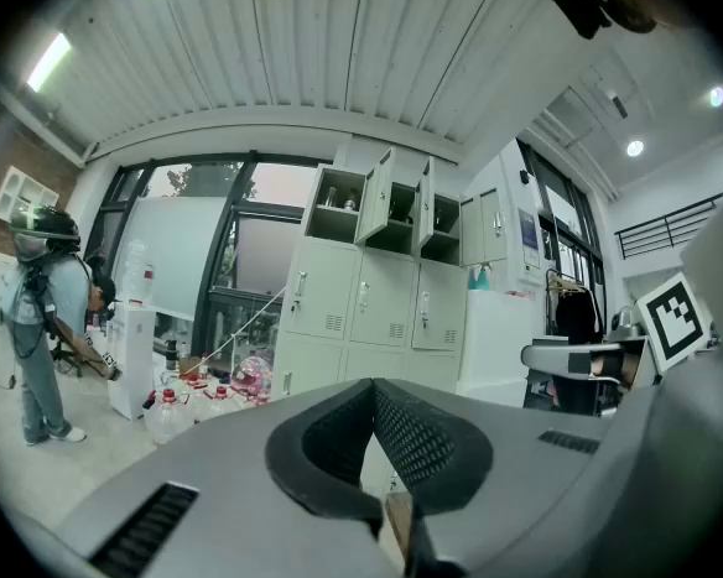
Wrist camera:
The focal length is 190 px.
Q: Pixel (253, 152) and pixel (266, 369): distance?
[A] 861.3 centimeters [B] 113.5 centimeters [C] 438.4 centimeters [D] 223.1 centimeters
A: [D] 223.1 centimeters
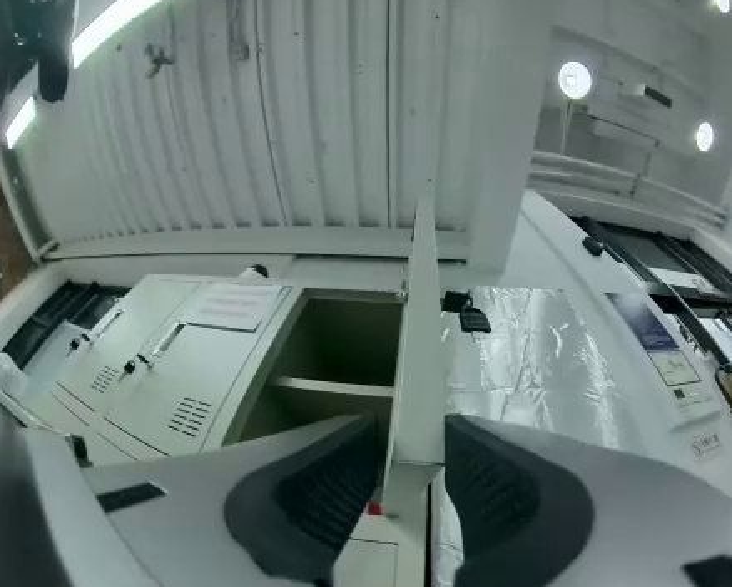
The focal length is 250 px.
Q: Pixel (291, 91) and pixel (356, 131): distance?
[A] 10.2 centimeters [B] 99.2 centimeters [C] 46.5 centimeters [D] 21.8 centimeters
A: [C] 46.5 centimeters
